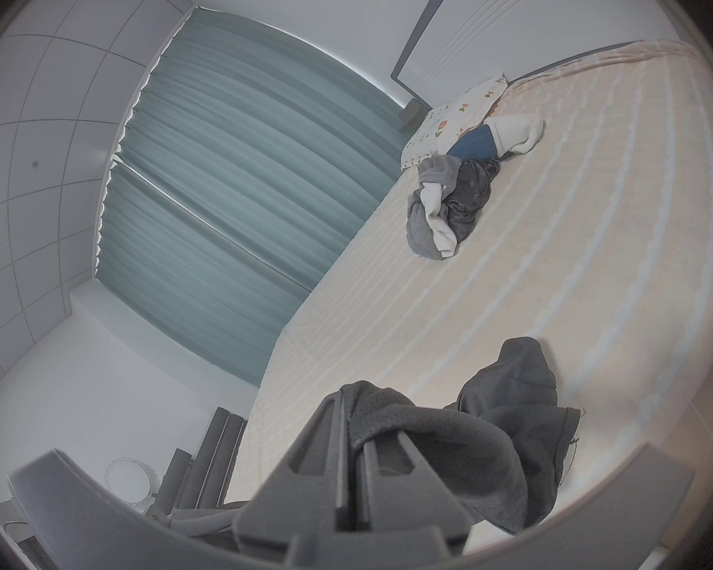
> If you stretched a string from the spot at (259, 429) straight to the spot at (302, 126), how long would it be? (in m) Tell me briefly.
My estimate is 1.92 meters.
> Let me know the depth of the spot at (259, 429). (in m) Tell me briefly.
Somewhere near 0.75 meters.
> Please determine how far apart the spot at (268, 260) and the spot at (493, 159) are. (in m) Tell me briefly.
They're about 1.76 meters apart.
